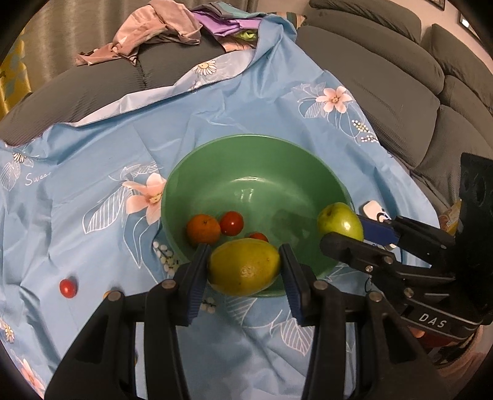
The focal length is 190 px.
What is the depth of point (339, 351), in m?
0.04
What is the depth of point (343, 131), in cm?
45.0
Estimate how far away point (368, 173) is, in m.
0.36
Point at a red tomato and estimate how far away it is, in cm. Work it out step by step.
Pixel: (231, 224)
Edges: (219, 223), (243, 223)
Span in pixels = 243 − 219 = 24 px
True span ≈ 2.9 cm
Distance from the camera = focal length × true span ÷ span in pixels = 190 × 2.9 ÷ 24 = 23.0 cm
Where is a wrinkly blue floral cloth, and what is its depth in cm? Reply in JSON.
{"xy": [262, 92], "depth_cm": 51.0}
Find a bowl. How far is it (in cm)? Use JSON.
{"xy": [276, 184], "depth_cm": 28.4}
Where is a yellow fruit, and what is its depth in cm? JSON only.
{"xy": [243, 267], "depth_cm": 9.2}
